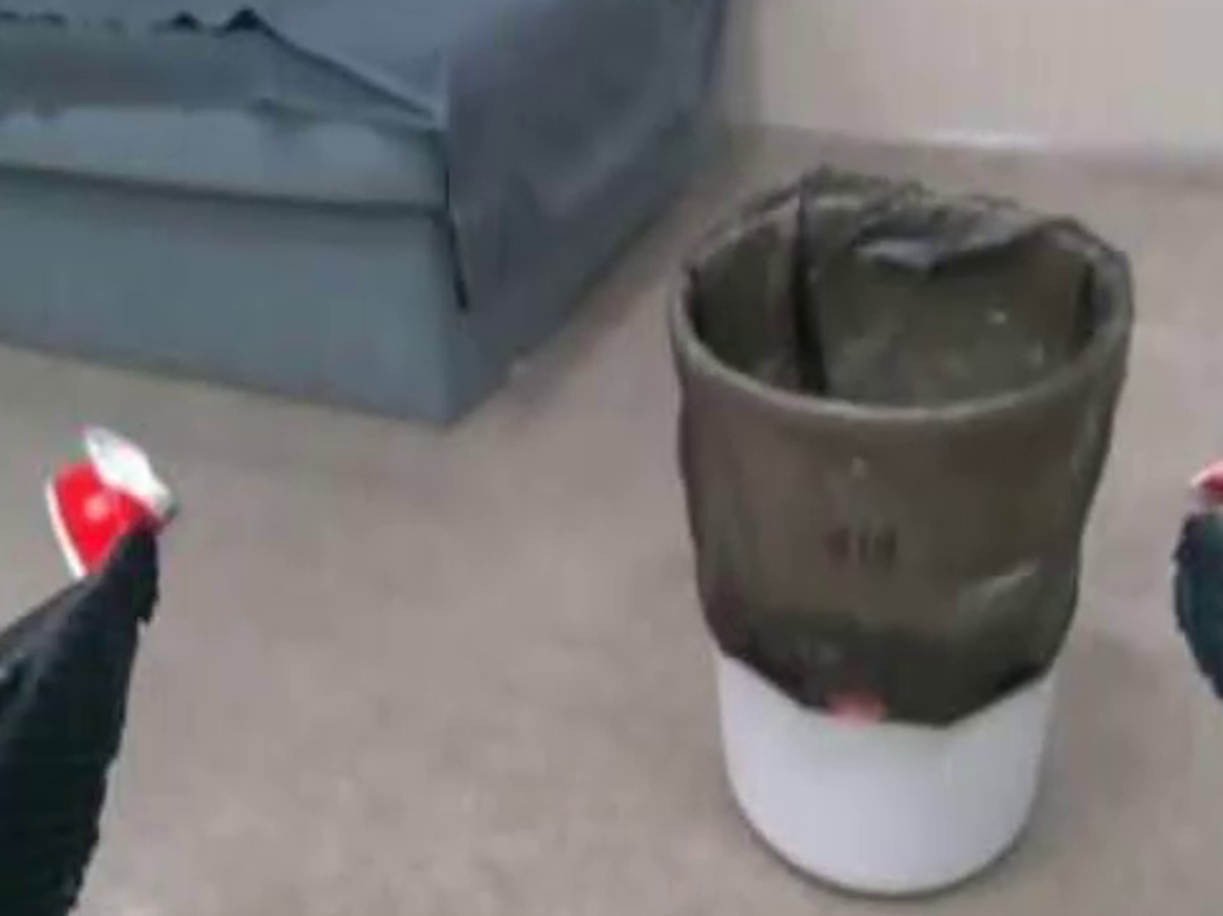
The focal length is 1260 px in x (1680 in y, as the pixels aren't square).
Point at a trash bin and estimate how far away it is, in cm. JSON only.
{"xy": [899, 353], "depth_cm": 83.1}
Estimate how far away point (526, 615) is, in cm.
100.2
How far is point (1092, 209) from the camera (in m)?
1.50
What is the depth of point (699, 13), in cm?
156.2
